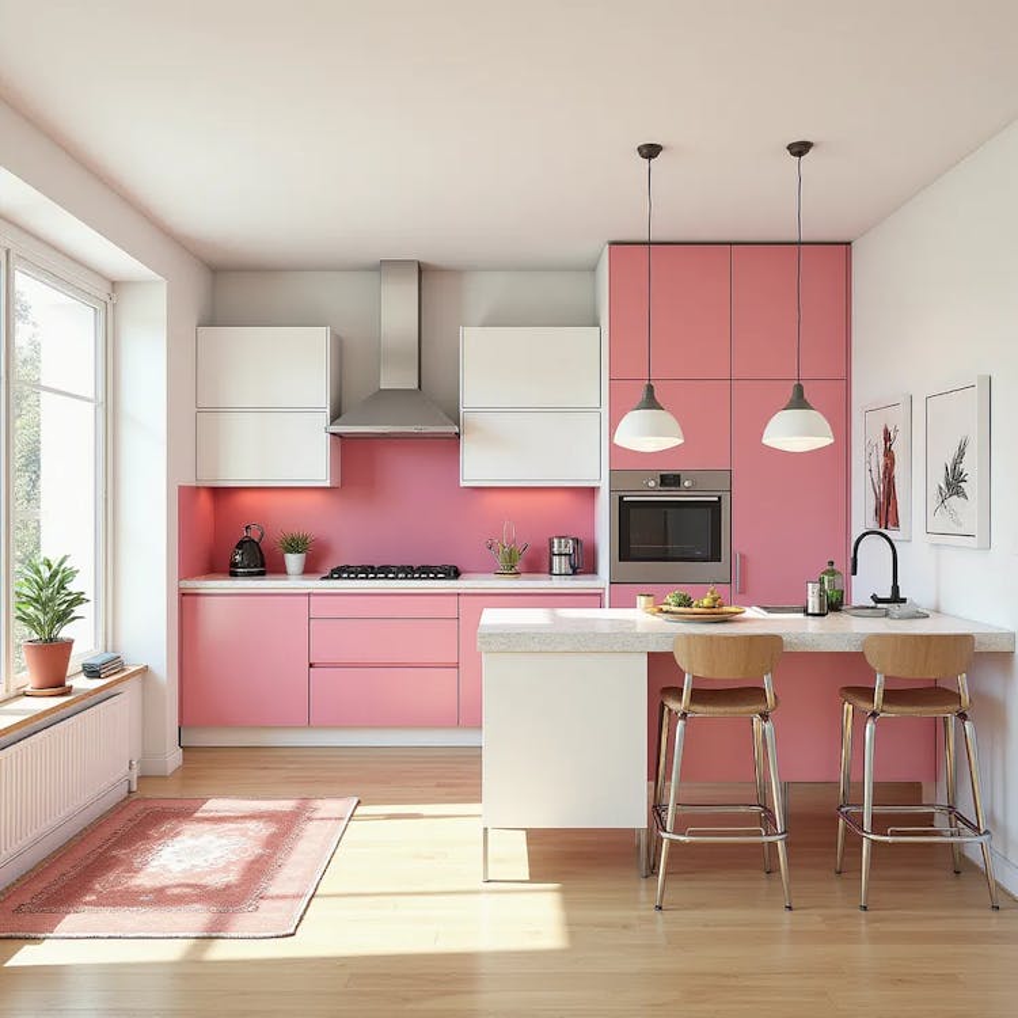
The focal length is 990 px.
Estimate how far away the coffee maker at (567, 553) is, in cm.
573.8
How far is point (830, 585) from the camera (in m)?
4.125
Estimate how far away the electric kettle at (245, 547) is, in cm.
575.0
